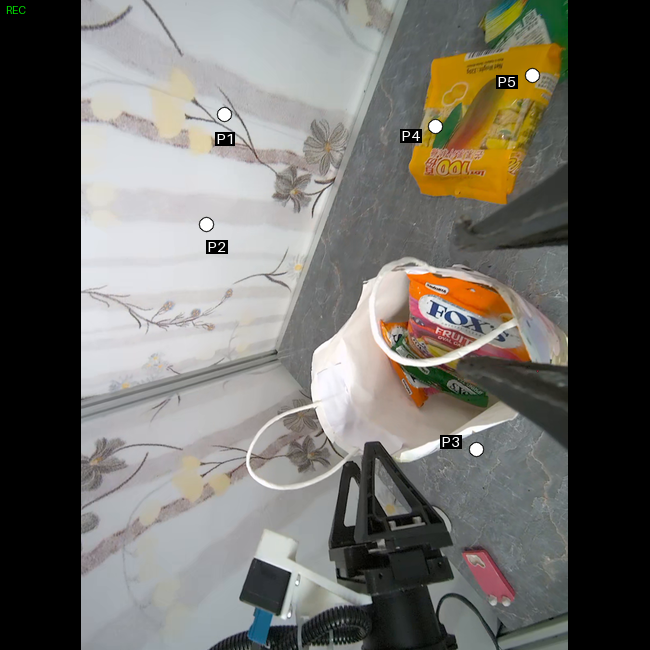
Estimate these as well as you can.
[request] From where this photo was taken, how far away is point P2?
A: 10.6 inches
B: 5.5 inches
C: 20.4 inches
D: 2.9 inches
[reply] C
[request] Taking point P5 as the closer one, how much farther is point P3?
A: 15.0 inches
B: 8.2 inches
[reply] B
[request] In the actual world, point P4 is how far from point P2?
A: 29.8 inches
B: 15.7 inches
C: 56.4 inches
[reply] B
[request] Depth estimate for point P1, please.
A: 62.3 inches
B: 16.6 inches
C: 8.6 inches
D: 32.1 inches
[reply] B
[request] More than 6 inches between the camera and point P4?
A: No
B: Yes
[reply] B
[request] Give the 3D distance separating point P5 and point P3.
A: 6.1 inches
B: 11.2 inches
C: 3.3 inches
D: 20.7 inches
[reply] D
